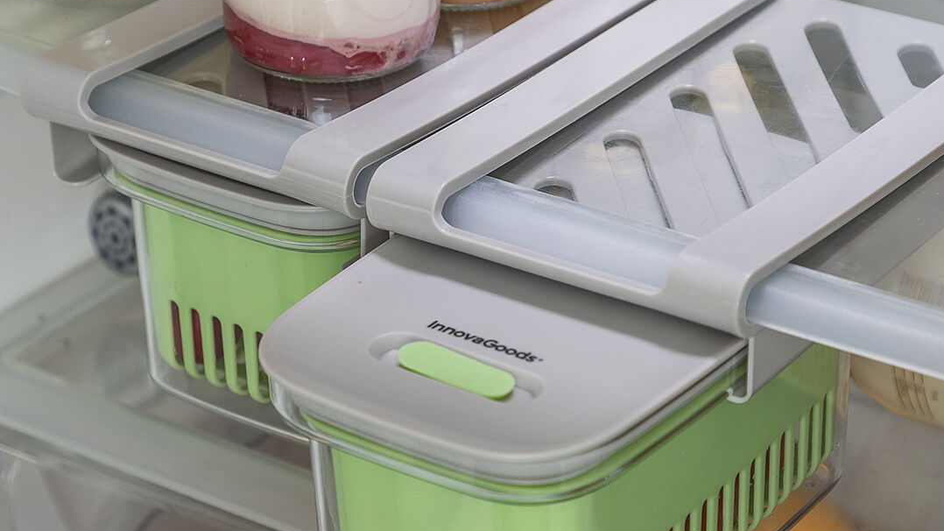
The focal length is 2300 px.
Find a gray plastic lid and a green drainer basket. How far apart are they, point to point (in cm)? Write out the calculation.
Gray plastic lid: at (499, 333), depth ~ 67.0 cm
Green drainer basket: at (574, 527), depth ~ 66.0 cm
Difference in the image plane ~ 6.0 cm
Depth difference = 67.0 - 66.0 = 1.0 cm
Total distance = sqrt(difference in the image plane**2 + depth difference**2) = sqrt(6.0**2 + 1.0**2) = 6.1 cm
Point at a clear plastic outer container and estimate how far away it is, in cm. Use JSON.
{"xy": [534, 468], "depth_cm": 63.2}
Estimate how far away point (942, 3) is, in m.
0.862
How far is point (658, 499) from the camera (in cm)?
69.3
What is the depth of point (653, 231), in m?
0.684
